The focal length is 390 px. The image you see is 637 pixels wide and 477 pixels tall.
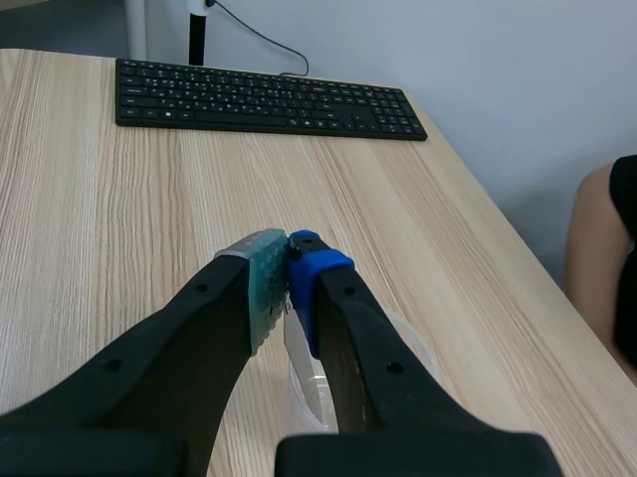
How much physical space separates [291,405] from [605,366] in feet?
1.081

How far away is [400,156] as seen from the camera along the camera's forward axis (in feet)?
1.759

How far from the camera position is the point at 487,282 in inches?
16.64

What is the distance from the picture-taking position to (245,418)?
269mm

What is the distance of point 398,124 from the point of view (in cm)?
56.5

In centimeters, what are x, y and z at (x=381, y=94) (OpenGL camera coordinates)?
(8.8, 21.8, -59.9)

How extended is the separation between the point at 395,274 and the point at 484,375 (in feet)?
0.397

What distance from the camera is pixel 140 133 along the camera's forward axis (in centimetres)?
42.6

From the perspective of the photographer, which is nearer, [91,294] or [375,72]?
[91,294]

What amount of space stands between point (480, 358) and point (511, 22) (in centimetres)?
49.0

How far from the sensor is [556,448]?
1.044 feet

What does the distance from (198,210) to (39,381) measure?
18.7cm

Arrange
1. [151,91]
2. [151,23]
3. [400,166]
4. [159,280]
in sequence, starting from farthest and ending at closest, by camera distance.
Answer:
[151,23]
[400,166]
[151,91]
[159,280]

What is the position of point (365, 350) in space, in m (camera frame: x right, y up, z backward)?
(0.007, -0.021, -0.070)

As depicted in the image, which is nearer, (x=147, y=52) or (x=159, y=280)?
(x=159, y=280)

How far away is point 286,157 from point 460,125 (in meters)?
0.365

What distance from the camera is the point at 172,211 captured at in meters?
0.369

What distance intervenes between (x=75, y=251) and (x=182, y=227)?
8.8 cm

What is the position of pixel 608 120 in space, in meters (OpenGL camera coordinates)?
(0.431, 0.176, -0.583)

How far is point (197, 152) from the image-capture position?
430mm

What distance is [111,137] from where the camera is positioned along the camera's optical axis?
0.411 m

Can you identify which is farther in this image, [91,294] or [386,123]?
[386,123]

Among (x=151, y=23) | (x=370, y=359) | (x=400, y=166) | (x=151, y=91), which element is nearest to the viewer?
(x=370, y=359)
